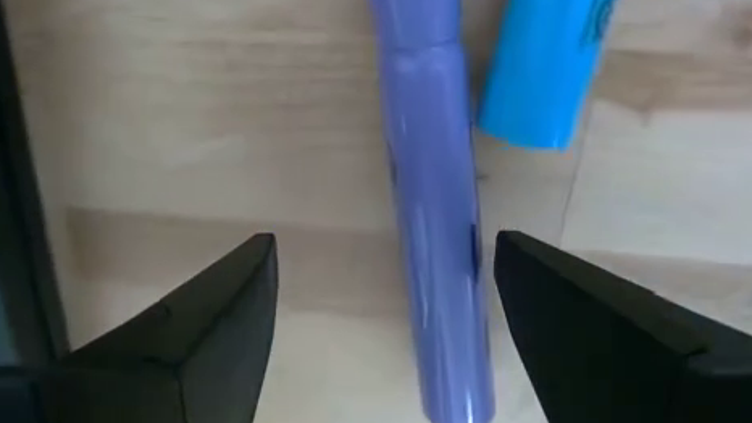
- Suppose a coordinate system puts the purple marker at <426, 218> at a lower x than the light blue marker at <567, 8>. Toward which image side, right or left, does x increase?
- right
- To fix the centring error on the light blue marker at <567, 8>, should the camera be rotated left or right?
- right
